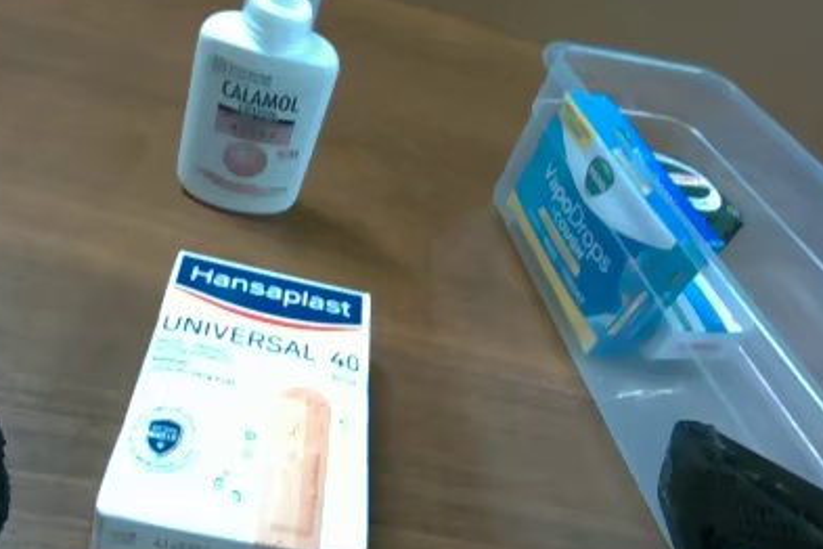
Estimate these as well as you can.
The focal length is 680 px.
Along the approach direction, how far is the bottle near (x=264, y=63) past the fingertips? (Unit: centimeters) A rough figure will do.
21 centimeters
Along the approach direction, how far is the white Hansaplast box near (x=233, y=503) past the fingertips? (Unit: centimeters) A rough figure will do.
7 centimeters
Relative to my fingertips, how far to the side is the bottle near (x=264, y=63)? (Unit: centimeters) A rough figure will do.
3 centimeters to the left
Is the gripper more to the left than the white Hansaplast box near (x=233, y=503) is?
No
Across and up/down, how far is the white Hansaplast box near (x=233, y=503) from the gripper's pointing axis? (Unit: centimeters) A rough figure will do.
3 centimeters to the left, 9 centimeters down
